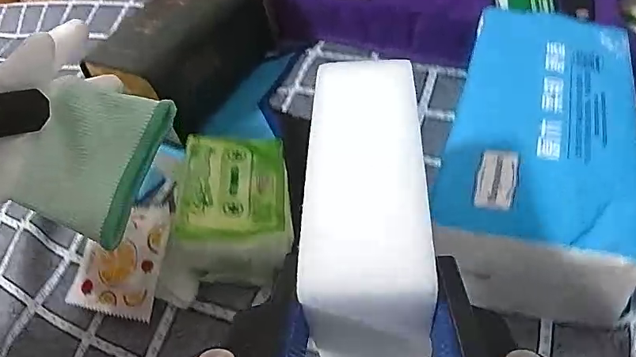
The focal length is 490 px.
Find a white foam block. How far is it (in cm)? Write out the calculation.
Pixel: (367, 177)
Endpoints: (302, 214), (430, 214)
Apparent size = 430 - 302 = 128 px
Real size ≈ 2.9 cm
Depth = focal length × real size / apparent size = 490 × 2.9 / 128 = 11.1 cm
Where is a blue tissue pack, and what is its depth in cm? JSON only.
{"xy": [542, 161], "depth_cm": 18.5}
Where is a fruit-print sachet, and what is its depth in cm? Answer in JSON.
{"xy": [121, 263], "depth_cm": 22.7}
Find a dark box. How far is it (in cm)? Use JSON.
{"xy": [194, 49], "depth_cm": 28.0}
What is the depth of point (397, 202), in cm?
10.9
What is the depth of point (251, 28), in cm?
32.5
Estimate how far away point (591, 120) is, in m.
0.197
